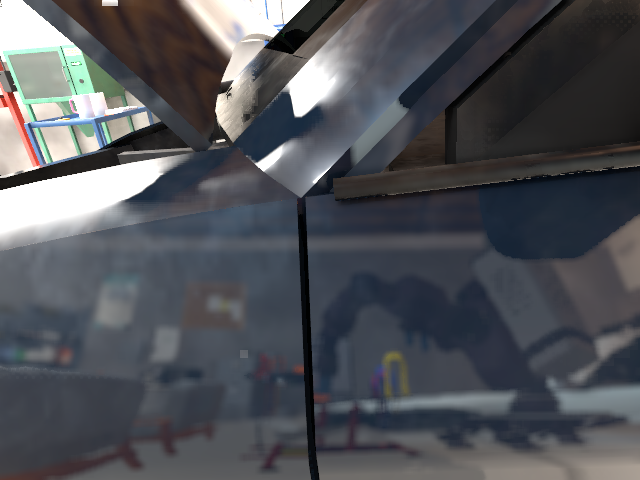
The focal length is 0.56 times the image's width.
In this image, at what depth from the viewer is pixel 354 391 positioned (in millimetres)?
246

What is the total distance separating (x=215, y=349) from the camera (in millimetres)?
256

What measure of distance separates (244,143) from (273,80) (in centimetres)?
7.7

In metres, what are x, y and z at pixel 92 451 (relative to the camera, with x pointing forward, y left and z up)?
(0.269, 0.168, -0.156)

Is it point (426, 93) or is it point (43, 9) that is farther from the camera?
point (43, 9)

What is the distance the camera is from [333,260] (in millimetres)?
248

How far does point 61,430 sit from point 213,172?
0.222 metres

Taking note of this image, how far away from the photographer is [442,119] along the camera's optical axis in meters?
0.737

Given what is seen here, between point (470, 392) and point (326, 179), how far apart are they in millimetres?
170

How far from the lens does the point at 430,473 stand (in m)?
0.257

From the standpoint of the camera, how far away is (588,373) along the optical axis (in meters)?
0.233

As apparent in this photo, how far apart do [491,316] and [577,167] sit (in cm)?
10.7

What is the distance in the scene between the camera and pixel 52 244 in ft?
0.882

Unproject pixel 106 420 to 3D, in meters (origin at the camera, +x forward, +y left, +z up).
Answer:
(0.265, 0.155, -0.131)

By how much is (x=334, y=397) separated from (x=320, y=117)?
0.195 metres

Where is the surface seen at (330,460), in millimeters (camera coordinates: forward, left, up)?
(252, -7, -153)

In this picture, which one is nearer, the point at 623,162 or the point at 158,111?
the point at 623,162

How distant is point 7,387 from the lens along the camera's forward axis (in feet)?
0.901

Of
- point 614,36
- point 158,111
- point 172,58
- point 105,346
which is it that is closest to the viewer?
point 614,36

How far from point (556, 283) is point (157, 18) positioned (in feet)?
1.435

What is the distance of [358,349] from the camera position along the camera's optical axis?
0.808ft

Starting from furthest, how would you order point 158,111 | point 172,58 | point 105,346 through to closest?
point 172,58
point 158,111
point 105,346

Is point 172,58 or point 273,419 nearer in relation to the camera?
point 273,419
